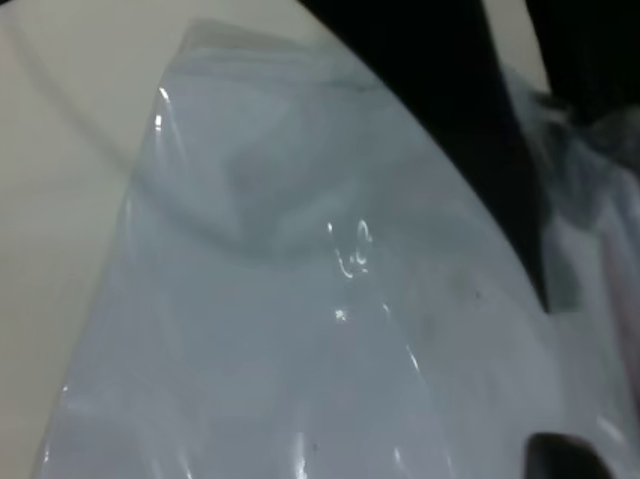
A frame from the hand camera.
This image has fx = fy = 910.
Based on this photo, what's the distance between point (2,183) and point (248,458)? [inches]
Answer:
4.5
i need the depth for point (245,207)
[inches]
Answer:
10.4
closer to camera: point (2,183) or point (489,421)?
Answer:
point (489,421)
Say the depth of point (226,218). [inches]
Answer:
10.4
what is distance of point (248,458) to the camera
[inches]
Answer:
9.7
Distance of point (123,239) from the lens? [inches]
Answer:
10.5
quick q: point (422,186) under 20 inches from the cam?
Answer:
yes
